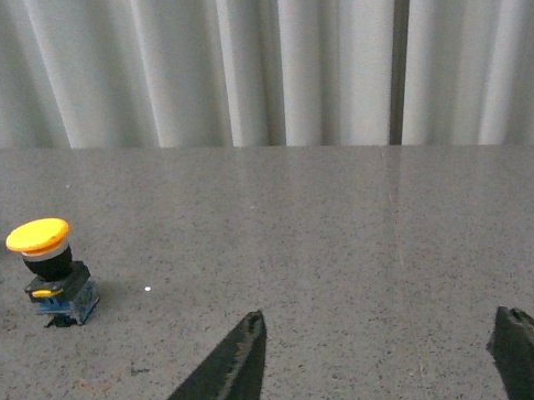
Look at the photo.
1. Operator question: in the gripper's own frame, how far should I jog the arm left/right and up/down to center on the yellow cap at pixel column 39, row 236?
0.204 m to the left, 0.083 m down
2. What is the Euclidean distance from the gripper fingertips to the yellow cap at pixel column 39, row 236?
about 0.280 m
